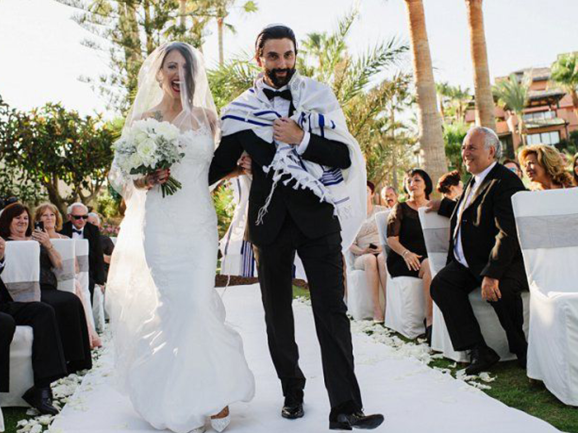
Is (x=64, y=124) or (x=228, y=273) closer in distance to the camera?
(x=228, y=273)

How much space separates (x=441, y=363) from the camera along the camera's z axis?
5798 millimetres

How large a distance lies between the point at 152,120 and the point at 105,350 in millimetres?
3705

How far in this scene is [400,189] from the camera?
45.7m

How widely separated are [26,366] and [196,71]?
2.31 meters

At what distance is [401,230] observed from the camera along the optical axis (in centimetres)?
748

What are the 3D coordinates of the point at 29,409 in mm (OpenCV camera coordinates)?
(-1730, 1291, 4833)

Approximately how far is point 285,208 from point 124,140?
108 centimetres

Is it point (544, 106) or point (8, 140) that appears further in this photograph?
point (544, 106)

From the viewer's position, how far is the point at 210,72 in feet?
44.4

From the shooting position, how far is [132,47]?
18886 mm

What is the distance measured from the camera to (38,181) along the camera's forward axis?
16007 mm

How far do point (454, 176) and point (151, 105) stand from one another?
3.87 m

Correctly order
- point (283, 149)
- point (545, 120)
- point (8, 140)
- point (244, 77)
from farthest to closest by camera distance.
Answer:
1. point (545, 120)
2. point (244, 77)
3. point (8, 140)
4. point (283, 149)

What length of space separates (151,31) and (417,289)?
13.8 metres

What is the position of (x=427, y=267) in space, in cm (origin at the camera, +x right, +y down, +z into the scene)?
(133, 49, 701)

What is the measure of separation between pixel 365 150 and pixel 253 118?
1070 centimetres

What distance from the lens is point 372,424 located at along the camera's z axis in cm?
361

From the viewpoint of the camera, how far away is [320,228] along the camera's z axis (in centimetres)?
400

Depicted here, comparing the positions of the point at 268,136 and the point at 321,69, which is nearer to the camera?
the point at 268,136

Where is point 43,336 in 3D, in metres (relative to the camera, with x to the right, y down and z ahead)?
(-1.70, 0.83, 5.02)

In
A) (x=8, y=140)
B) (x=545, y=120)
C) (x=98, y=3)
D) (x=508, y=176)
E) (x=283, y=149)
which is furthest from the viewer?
(x=545, y=120)

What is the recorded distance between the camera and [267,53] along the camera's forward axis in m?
4.06
